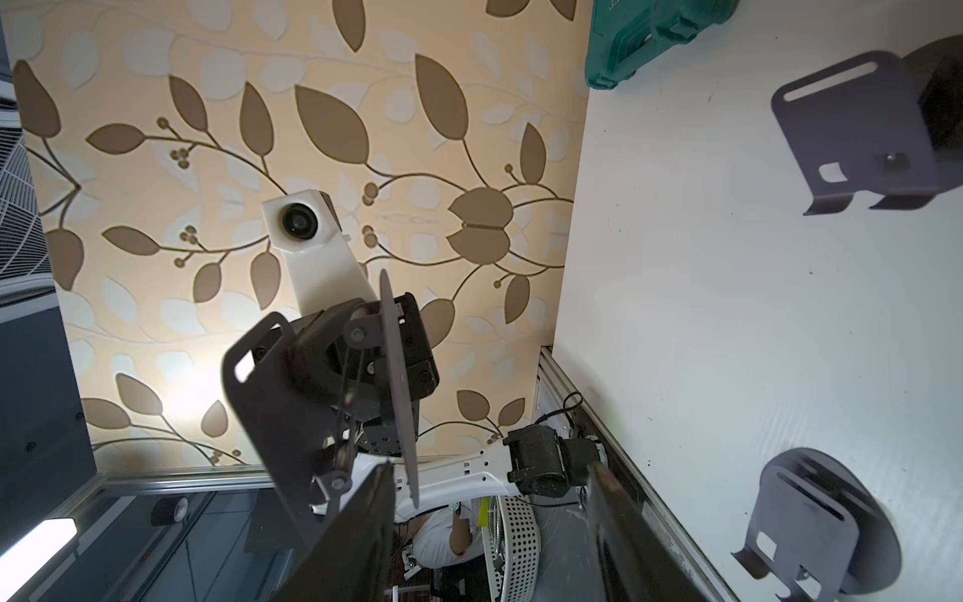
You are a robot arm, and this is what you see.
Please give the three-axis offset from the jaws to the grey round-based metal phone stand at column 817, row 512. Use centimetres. 22.8 to the right, 14.4 down and 8.6 forward
